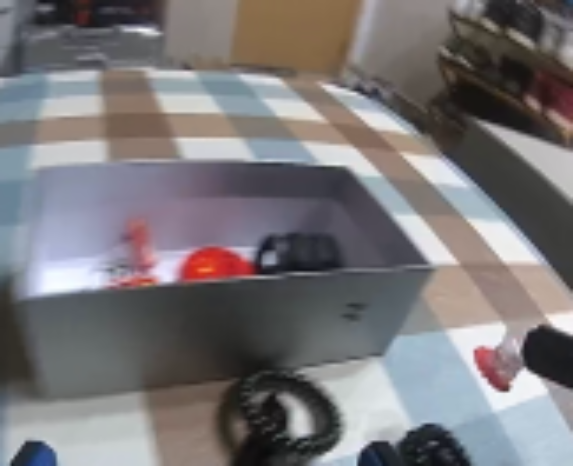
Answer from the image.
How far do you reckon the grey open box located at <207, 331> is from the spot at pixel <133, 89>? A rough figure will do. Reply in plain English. That's roughly 41 cm.
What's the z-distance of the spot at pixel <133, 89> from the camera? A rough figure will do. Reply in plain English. Roughly 49 cm.
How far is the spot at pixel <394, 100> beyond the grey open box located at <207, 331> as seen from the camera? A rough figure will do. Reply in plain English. Something like 188 cm.
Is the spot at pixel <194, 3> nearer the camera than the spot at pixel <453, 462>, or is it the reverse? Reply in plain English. The spot at pixel <453, 462>, by the look of it.
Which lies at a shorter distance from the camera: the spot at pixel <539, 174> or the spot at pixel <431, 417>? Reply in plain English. The spot at pixel <431, 417> sits closer.
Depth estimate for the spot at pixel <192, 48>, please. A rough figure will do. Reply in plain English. It's 160 cm away.
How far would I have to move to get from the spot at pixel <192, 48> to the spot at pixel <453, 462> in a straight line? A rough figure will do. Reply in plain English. I'd say 169 cm.
